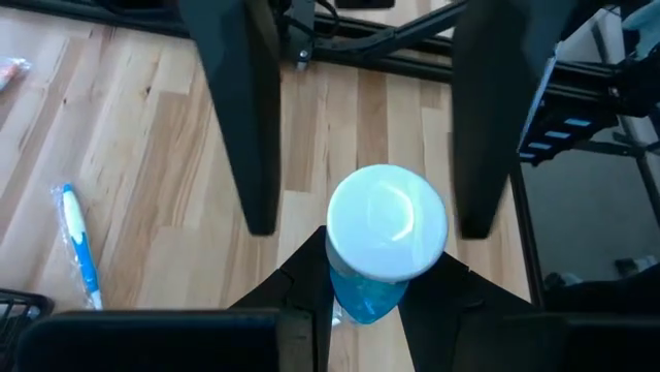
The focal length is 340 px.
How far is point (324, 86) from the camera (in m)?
0.47
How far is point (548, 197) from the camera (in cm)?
154.8
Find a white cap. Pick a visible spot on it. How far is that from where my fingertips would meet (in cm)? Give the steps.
Where the fingertips would meet: pixel (363, 247), depth ≈ 11.0 cm
White cap: pixel (386, 208), depth ≈ 6.5 cm
Ahead = object depth − fingertip depth = 6.5 − 11.0 = -4.5 cm
Right of the fingertips ≈ 0.0 cm
Down from the fingertips ≈ -1.5 cm
Total distance = √(ahead² + right² + down²) = √((-4.5)² + 0.0² + (-1.5)²) = 4.7 cm
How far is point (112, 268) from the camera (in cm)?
33.3
